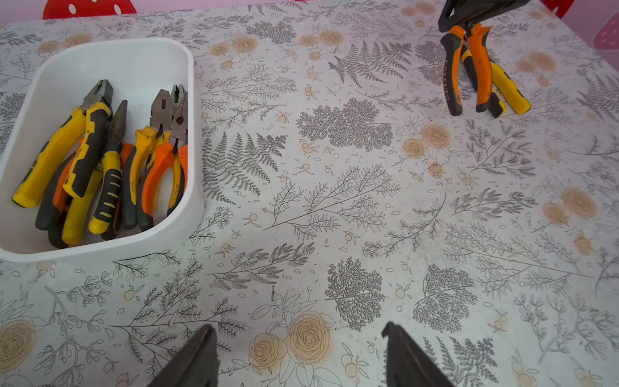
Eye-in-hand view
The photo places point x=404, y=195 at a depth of 28.9 centimetres.
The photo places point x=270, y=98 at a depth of 34.8 centimetres.
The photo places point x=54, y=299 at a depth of 22.6 centimetres.
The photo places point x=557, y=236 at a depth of 27.6 centimetres.
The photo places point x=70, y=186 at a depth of 21.2 centimetres.
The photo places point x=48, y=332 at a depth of 21.5 centimetres.
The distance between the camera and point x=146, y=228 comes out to 22.8 centimetres.
